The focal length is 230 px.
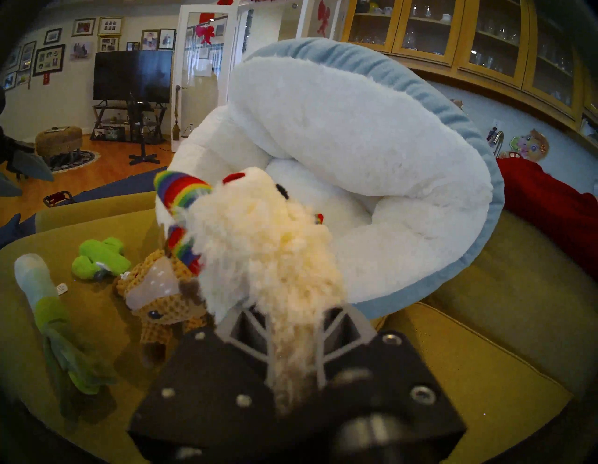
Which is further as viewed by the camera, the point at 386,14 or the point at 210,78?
the point at 210,78

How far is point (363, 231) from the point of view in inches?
10.04

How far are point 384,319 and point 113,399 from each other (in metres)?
0.397

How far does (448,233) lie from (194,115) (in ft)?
12.339

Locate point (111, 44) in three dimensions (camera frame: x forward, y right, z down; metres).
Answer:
(2.908, -3.170, -3.211)

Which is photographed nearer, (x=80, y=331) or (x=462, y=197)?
(x=462, y=197)

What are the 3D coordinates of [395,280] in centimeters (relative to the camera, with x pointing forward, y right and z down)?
(21.2, 9.7, 4.8)

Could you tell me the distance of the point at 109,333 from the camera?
9.15 inches

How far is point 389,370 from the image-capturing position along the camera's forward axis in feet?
0.198

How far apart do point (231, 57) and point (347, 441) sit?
352.8cm

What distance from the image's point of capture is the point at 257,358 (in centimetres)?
7.0

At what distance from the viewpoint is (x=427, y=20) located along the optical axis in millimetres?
1158

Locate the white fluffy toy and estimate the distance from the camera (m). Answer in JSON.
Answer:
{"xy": [259, 246], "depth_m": 0.094}

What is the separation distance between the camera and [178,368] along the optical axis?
62 millimetres

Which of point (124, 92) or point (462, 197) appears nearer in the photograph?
point (462, 197)

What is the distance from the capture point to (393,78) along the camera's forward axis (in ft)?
0.648

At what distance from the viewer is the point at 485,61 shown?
3.450 feet

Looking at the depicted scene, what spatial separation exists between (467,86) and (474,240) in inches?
66.34
